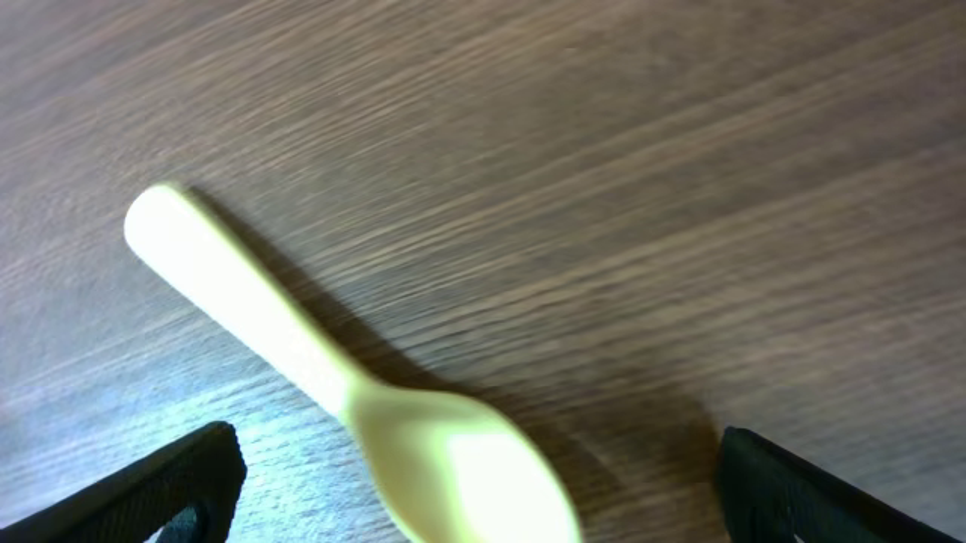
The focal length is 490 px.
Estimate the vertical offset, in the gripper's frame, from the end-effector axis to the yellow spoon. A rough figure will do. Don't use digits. two centimetres down
